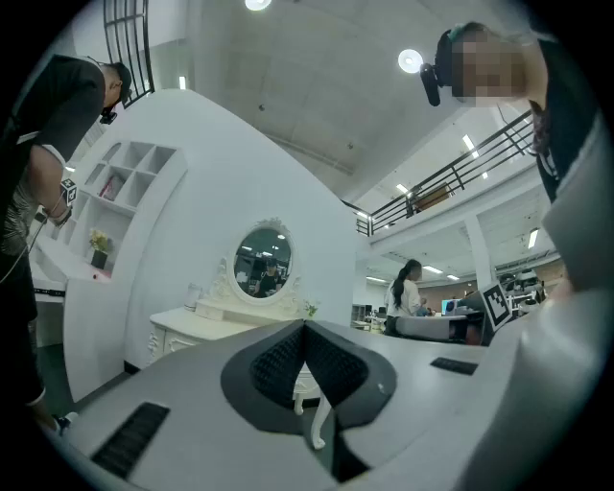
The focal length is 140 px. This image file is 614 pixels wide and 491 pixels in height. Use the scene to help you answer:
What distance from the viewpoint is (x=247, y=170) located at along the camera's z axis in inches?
52.81

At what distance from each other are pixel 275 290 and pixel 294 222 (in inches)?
24.91

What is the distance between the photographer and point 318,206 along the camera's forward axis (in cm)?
153.1

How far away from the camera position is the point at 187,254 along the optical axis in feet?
3.061

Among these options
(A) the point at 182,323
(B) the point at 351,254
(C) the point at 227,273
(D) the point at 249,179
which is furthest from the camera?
(B) the point at 351,254

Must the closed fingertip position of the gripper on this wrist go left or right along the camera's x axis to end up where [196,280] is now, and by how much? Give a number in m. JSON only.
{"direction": "left", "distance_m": 0.835}

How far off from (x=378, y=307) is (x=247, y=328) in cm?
713.9

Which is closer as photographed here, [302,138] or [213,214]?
[213,214]

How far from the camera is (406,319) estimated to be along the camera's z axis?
159 millimetres

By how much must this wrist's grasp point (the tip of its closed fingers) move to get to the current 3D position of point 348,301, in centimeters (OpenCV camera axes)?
(39.7, 50.0, 122.1)

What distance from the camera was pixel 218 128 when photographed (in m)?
1.357

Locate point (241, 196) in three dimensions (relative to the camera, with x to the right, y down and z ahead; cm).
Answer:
(-61.1, -45.6, 123.9)

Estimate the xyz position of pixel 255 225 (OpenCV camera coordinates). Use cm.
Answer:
(-42.1, -15.8, 114.2)

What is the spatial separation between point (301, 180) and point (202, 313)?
1533 millimetres

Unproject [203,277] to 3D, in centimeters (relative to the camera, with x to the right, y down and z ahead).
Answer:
(-77.5, 24.5, 94.1)

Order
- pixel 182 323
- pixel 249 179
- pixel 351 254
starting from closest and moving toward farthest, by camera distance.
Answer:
1. pixel 182 323
2. pixel 249 179
3. pixel 351 254

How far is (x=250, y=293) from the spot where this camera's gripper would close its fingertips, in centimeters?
106.1

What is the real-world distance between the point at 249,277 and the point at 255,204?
25.96 inches

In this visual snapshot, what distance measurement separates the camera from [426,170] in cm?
377.7

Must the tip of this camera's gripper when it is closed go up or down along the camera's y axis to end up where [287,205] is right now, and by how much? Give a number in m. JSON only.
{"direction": "up", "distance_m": 0.441}

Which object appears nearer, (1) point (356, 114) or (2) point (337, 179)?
(1) point (356, 114)

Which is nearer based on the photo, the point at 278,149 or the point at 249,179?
the point at 249,179

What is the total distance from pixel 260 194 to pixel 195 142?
1073 mm

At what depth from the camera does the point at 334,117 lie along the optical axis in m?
3.463

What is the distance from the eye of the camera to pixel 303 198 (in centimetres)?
149.2

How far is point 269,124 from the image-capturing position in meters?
3.874

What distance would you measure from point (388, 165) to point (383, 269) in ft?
12.426
